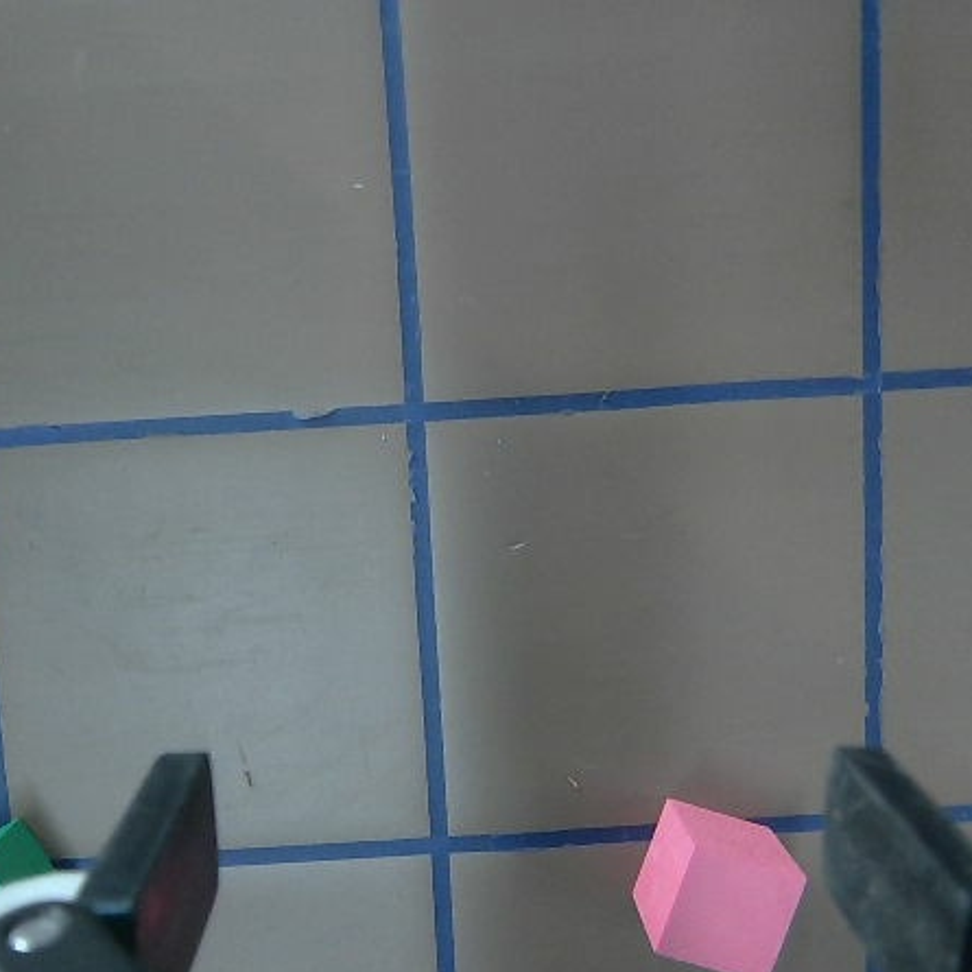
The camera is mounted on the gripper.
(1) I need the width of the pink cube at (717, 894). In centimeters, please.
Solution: 7.8
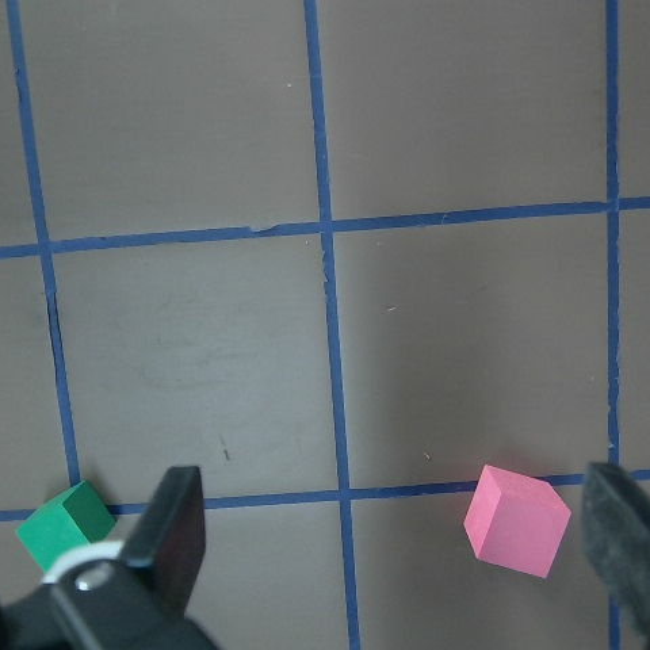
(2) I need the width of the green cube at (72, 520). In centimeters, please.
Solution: 4.3
